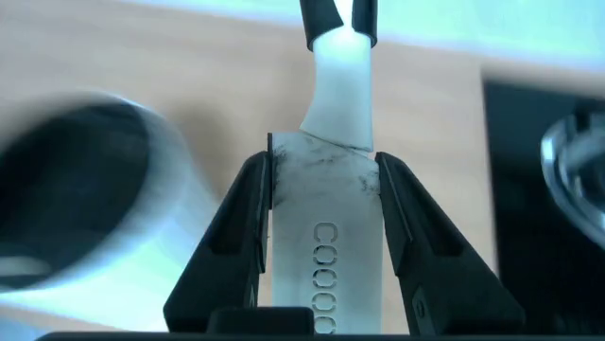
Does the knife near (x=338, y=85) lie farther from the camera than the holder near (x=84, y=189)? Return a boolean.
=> false
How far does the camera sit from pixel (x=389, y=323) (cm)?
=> approx. 34.4cm
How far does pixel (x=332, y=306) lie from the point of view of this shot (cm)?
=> approx. 11.8cm
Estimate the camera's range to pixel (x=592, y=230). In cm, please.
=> approx. 39.6cm
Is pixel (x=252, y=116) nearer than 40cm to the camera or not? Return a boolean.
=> false
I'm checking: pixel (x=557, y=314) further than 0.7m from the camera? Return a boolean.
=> false
